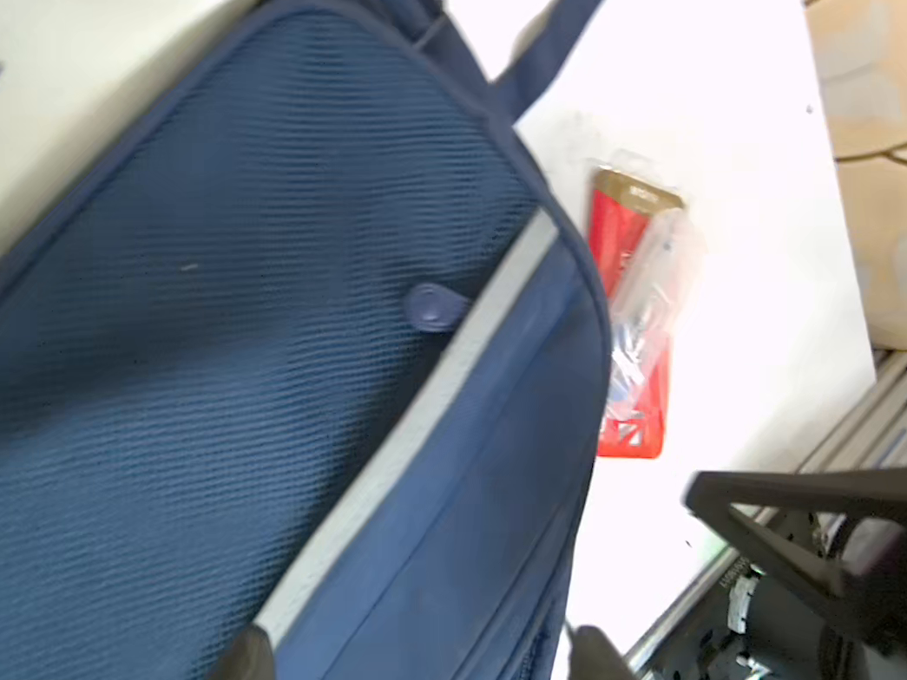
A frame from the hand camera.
Pushed sideways the long way to the frame's border, which border does the red blister pack seen at (631, 316) hit, left or right? Answer in JSON.
Answer:
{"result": "left"}
Hit the bag seen at (133, 395) sideways toward the nearest side edge of the frame. Which way is that, right or left? Answer in JSON.
Answer:
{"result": "left"}
